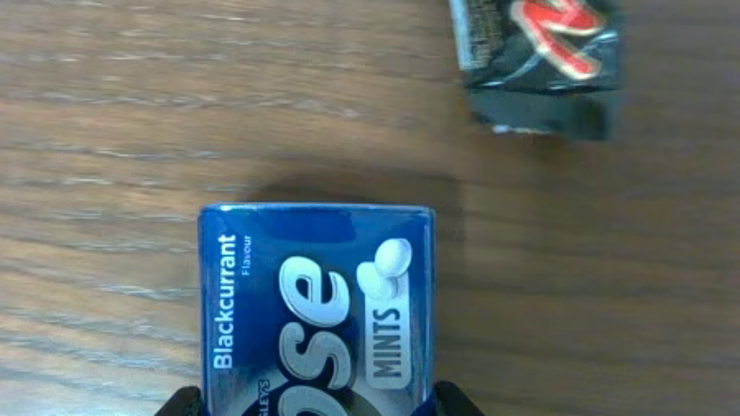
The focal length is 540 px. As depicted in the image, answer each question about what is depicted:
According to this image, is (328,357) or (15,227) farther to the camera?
(15,227)

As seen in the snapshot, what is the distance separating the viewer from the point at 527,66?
102mm

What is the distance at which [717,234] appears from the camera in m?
0.116

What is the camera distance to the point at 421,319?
8.1 centimetres

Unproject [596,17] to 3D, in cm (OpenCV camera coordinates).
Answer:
(4.0, -3.4, 10.3)

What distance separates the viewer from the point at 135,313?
0.102 m

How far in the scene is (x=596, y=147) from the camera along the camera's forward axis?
117mm

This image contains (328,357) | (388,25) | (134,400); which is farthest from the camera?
(388,25)

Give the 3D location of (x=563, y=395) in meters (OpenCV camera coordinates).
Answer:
(0.037, 0.037, 0.106)

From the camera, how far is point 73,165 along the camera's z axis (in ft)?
0.350

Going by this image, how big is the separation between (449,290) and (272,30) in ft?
0.220

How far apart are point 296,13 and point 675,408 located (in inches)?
4.37

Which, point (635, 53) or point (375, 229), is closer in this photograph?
point (375, 229)

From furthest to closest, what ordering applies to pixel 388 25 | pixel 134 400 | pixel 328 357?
pixel 388 25
pixel 134 400
pixel 328 357

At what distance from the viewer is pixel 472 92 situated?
0.102 m

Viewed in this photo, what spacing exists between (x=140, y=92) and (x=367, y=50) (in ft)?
0.164

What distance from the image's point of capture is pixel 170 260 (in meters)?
0.105

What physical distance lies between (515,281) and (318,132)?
5.0 centimetres

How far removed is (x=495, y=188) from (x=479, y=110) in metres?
0.020

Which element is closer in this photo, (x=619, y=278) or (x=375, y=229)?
(x=375, y=229)

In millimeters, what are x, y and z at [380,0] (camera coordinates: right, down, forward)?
(2, -45, 120)

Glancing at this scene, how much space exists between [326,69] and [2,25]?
7.3 centimetres

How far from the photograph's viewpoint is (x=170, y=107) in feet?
0.365
